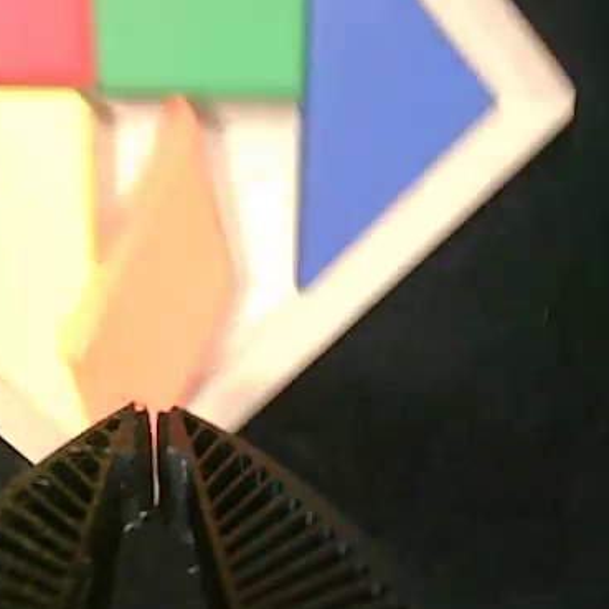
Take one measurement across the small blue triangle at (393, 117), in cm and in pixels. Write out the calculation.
Physical size ≈ 3.3 cm
Opposite edges: (304, 114), (473, 121)
Size in the image = sqrt((473 - 304)^2 + (121 - 114)^2) = 169 px
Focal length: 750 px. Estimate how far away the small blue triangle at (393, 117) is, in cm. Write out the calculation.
Depth = focal length * physical size / size in the image = 750 * 3.3 / 169 = 14.6 cm
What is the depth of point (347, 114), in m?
0.141
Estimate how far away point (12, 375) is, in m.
0.151
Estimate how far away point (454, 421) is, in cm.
16.5
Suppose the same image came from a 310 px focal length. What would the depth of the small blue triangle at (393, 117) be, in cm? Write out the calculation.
Depth = focal length * physical size / size in the image = 310 * 3.3 / 169 = 6.1 cm
